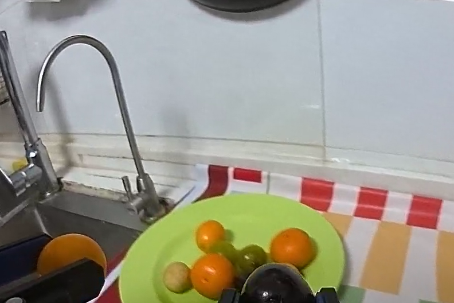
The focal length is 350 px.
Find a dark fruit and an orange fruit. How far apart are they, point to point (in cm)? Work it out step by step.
Dark fruit: pixel (277, 299), depth ≈ 11.0 cm
Orange fruit: pixel (213, 271), depth ≈ 29.2 cm
Difference across the image ≈ 6.0 cm
Depth difference = 29.2 − 11.0 = 18.2 cm
Distance = √(difference across the image² + depth difference²) = √(6.0² + 18.2²) = 19.2 cm
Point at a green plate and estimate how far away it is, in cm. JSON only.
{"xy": [251, 219], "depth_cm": 39.9}
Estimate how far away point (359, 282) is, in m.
0.318
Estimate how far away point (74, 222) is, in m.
0.479
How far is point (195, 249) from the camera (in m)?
0.367
